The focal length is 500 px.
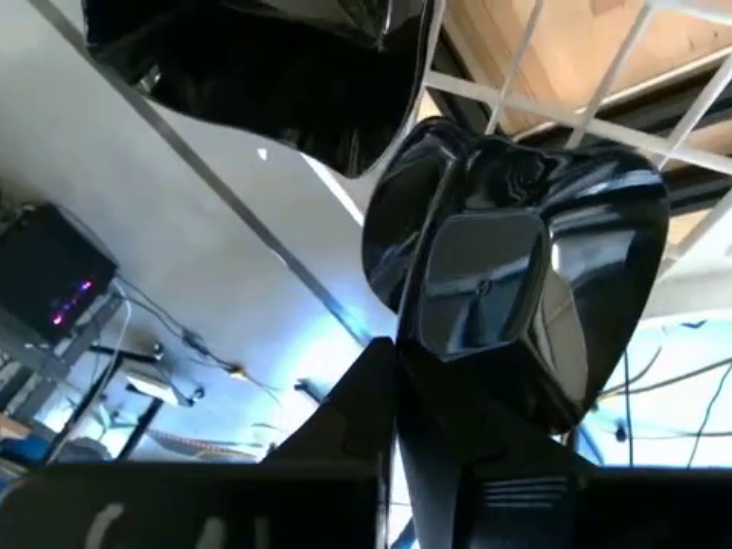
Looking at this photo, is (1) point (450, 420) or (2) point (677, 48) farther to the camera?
(2) point (677, 48)

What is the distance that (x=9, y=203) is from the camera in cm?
238.9

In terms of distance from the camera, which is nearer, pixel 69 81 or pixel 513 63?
pixel 513 63

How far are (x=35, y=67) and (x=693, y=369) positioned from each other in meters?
2.38

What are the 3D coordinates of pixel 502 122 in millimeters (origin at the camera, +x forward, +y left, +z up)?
(311, -85, 95)

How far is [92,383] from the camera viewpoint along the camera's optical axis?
3128 millimetres

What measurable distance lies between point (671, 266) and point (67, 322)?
104.87 inches

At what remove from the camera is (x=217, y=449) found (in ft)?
13.48

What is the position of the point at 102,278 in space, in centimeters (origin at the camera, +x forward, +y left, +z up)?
(248.1, 134.1, -1.9)

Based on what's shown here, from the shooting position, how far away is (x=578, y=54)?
26.8 centimetres

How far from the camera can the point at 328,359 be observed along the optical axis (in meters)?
2.53

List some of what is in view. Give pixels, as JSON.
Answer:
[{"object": "glossy black mini plate", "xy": [583, 229]}]

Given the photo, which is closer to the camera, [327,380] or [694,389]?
[694,389]

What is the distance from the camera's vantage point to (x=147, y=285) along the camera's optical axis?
2.57m

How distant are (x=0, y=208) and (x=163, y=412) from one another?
207.1 centimetres

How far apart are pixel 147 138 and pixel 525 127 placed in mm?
1726

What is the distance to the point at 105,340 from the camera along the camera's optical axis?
3.09 metres

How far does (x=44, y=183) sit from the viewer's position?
7.116 ft
